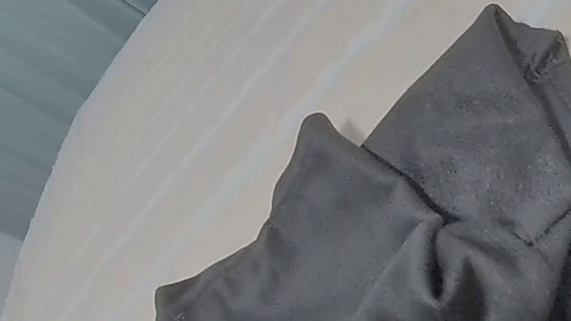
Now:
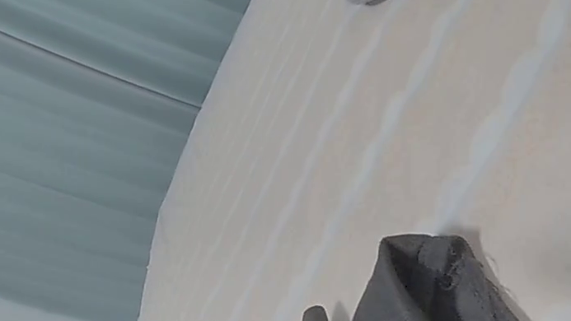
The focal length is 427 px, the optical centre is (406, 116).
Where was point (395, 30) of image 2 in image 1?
out of view
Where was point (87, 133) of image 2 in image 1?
[21, 15]
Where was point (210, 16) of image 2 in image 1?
out of view
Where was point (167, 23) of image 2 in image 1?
out of view
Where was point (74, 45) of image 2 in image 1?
out of view
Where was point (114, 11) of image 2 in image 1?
out of view
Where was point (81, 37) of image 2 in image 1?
out of view
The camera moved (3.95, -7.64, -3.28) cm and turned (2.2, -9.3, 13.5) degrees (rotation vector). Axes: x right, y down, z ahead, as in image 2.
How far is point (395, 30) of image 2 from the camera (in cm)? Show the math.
Same point in image 1: out of view, so can't triangulate
Estimated depth: about 28.2 cm
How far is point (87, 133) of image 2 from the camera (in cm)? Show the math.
Same point in image 1: (21, 15)
Lens distortion: too large to triangulate
Estimated depth: about 151.3 cm
